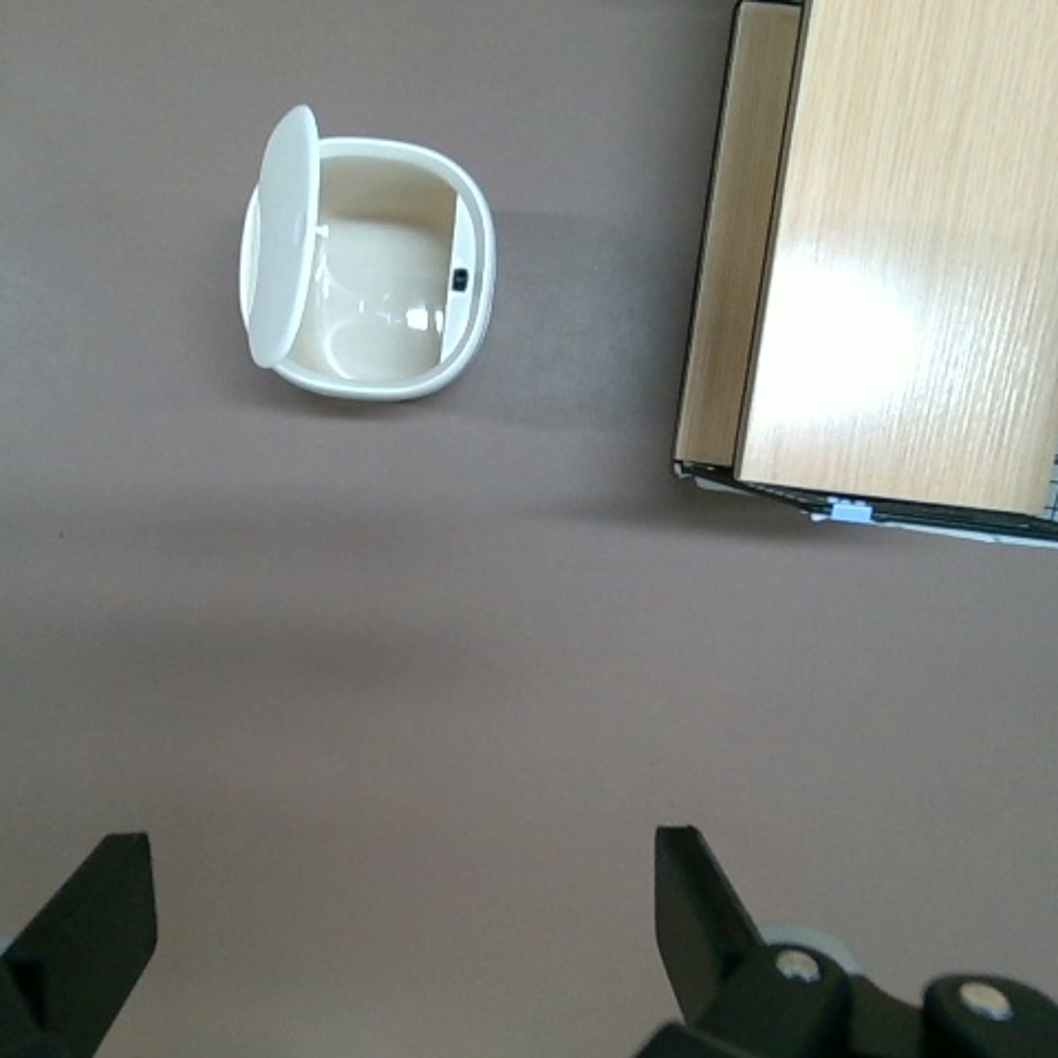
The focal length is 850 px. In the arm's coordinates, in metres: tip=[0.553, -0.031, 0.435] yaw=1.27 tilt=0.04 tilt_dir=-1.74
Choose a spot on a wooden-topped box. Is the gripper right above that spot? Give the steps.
Wooden-topped box: pixel (918, 243)
Where the gripper would land: (477, 523)
Error right in the image ≈ 0.219 m
Error up in the image ≈ 0.152 m
Image right, in the arm's axes = (cos(yaw), sin(yaw)) = (cos(1.27), sin(1.27)) = (0.296, 0.955)
Image up, in the arm's axes = (-sin(yaw), cos(yaw)) = (-0.955, 0.296)
Move = error right × image right + error up × image up = 0.219 × (0.296, 0.955) + 0.152 × (-0.955, 0.296) = (-0.080, 0.254) m
Target = tip + move = (0.553, -0.031) + (-0.080, 0.254) = (0.473, 0.223) m
Length of the move = √((-0.080)² + 0.254²) = 0.266 m
Lined up (within 0.02 m)? 0.266 ≥ 0.02, so no
